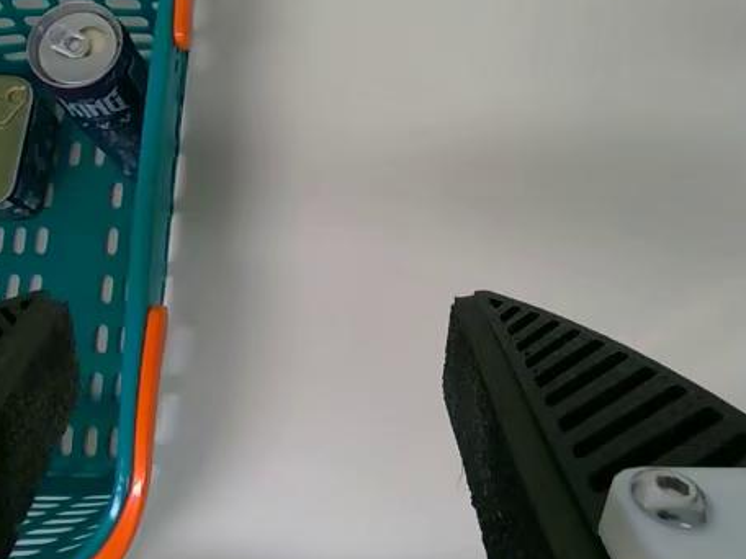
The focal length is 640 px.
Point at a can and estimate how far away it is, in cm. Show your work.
Position in the image: (92, 66)
Opposite edges: (67, 114), (141, 55)
Size in the image = sqrt((141 - 67)^2 + (114 - 55)^2) = 95 px
Real size ≈ 5.5 cm
Depth = focal length * real size / size in the image = 640 * 5.5 / 95 = 37.1 cm
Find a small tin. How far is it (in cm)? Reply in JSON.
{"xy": [4, 138], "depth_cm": 45.7}
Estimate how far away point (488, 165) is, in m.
0.339
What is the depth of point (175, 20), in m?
0.295
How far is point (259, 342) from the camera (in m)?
0.325
